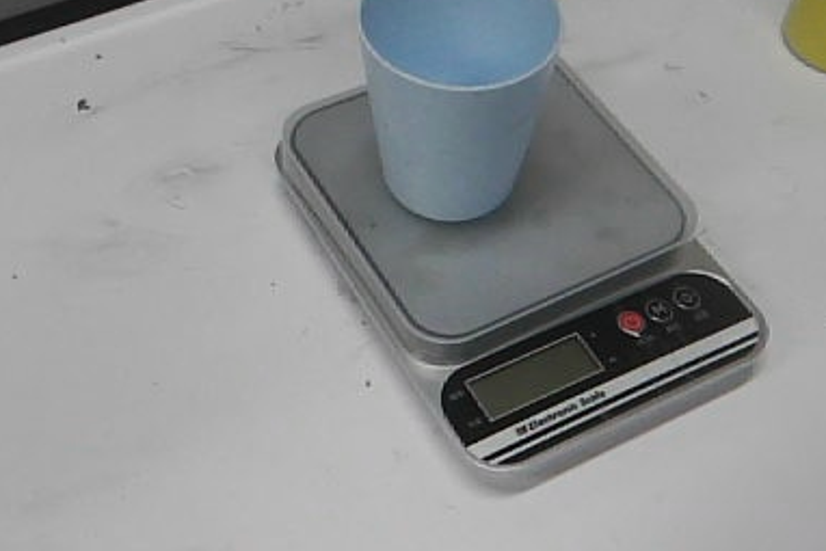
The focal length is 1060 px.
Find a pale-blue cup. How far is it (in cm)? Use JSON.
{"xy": [459, 29], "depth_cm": 42.9}
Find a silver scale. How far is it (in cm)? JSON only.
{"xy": [556, 323], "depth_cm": 44.1}
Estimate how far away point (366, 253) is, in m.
0.437
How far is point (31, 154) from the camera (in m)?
0.508
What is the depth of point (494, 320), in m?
0.422
